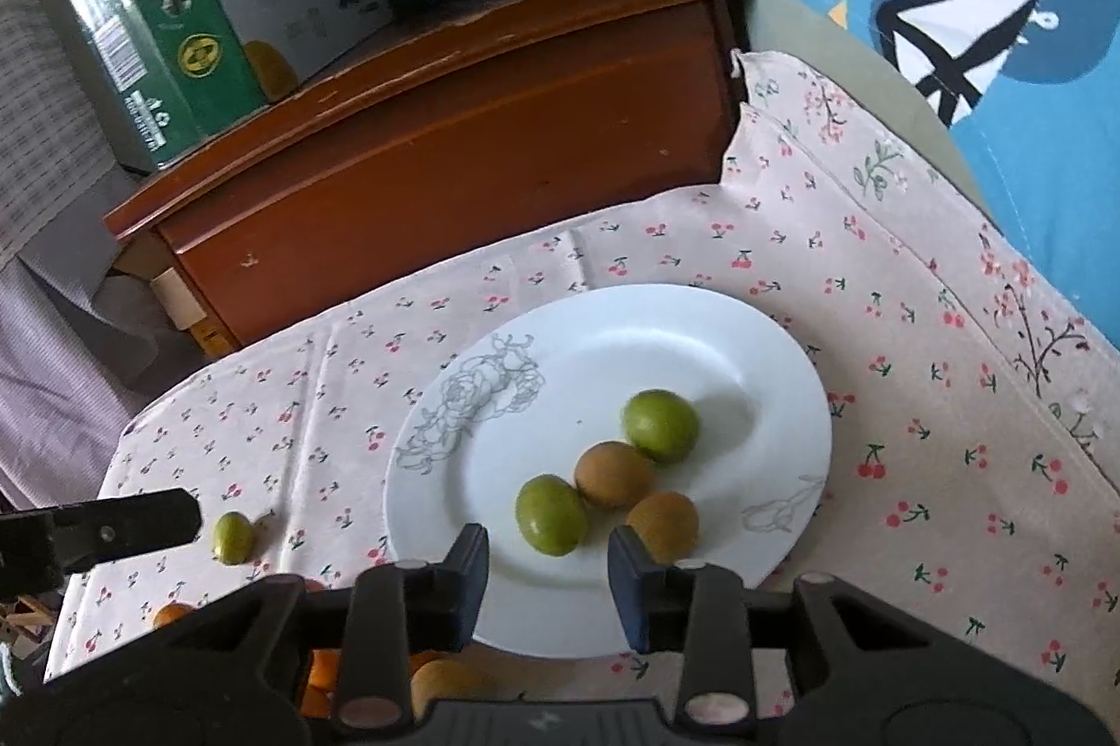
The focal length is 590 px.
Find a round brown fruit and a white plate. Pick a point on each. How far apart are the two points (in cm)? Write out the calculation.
Round brown fruit: pixel (614, 477), depth ~ 23.0 cm
White plate: pixel (543, 387), depth ~ 31.0 cm
Gap in the image plane ~ 4.6 cm
Depth gap = 31.0 - 23.0 = 8.0 cm
Straight-line distance = sqrt(gap in the image plane**2 + depth gap**2) = sqrt(4.6**2 + 8.0**2) = 9.2 cm
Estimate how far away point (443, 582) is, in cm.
10.0
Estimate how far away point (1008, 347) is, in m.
0.170
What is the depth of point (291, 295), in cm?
44.1
